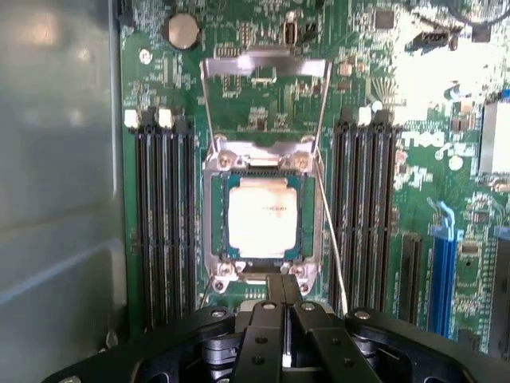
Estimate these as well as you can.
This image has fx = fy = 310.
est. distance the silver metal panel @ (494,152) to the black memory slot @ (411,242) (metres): 0.071
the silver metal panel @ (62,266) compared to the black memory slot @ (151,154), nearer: silver metal panel
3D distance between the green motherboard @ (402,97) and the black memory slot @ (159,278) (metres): 0.194
